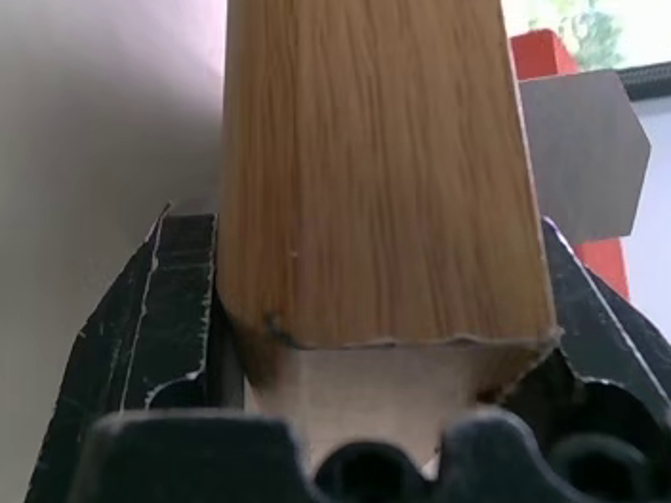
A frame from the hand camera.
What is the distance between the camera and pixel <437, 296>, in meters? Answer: 0.063 meters or so.
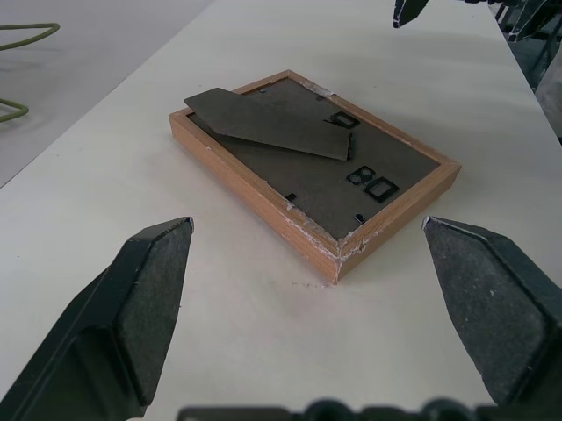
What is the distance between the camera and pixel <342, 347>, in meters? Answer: 0.154 meters or so.
